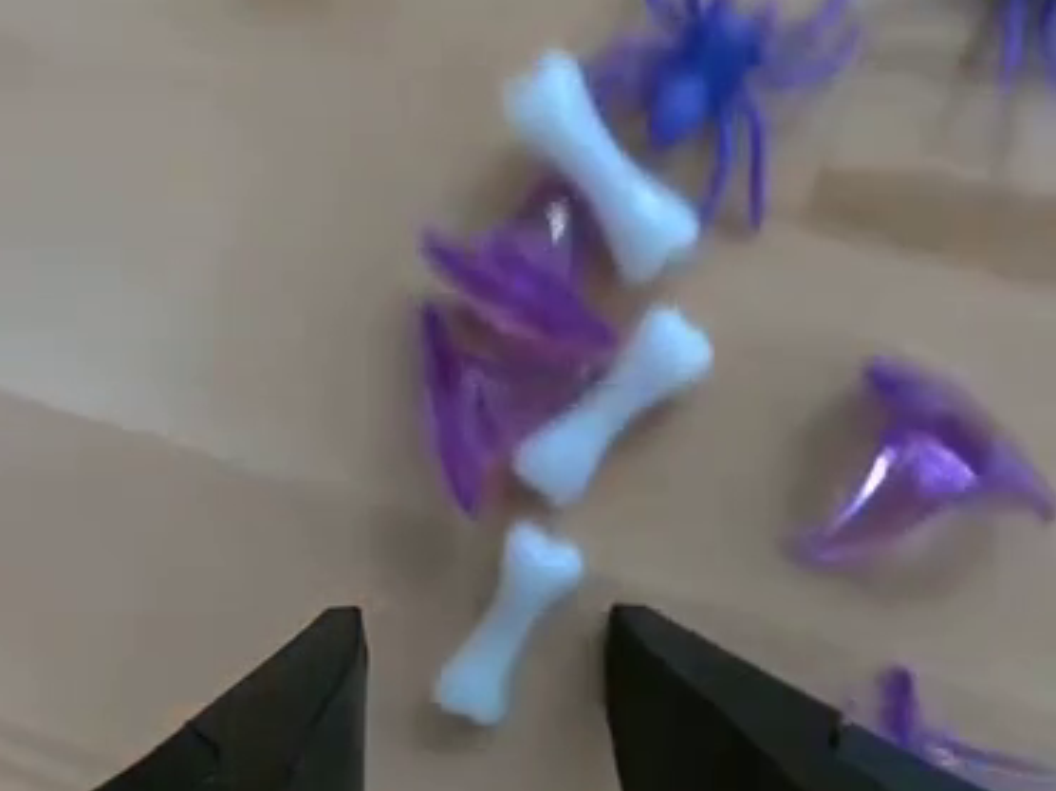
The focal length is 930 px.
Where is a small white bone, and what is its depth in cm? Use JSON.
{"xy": [545, 567], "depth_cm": 11.0}
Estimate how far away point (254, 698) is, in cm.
7.8
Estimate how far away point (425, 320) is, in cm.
10.8
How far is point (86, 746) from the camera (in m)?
0.129
